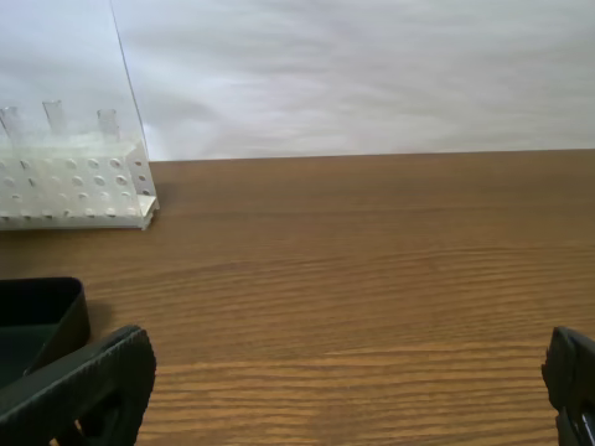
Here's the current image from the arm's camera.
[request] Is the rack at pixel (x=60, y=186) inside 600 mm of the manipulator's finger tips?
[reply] yes
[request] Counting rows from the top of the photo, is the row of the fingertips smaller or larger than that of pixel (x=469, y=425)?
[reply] smaller
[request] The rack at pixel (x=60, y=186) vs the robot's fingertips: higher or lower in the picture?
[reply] higher
